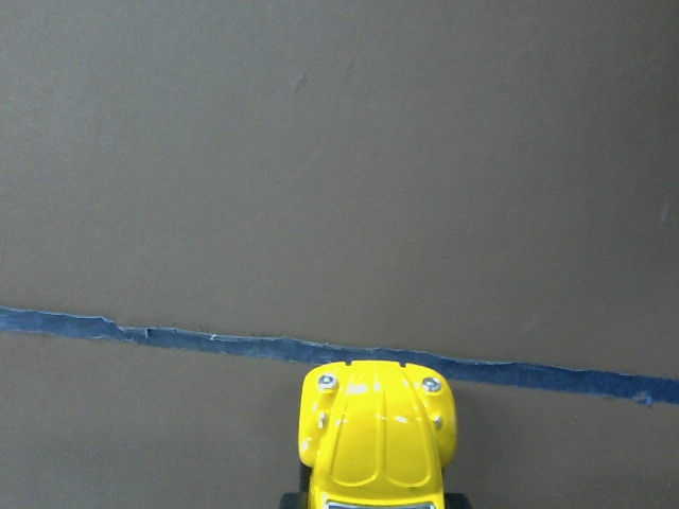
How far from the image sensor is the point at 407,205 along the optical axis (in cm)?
19.8

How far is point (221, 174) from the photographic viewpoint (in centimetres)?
19.9

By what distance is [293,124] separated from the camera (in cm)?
20.0

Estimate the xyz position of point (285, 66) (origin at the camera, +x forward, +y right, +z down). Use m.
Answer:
(0.201, -0.022, -0.078)

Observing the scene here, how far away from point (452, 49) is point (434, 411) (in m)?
0.143

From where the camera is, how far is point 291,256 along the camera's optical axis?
198mm

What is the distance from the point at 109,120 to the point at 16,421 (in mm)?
126

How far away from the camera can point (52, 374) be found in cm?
19.6

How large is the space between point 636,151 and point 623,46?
4.4 centimetres

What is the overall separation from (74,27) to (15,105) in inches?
1.58

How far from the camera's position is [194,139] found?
20.0cm

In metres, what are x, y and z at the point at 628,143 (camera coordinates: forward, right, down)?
(0.199, 0.117, -0.046)

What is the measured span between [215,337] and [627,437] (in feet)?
0.550

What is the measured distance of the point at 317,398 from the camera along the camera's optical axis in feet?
0.479

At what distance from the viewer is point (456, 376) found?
0.641 feet

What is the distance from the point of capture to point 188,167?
199 millimetres

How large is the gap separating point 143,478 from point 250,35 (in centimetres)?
18.2

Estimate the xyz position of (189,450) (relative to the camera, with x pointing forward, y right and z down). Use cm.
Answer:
(19.4, -5.9, 7.6)
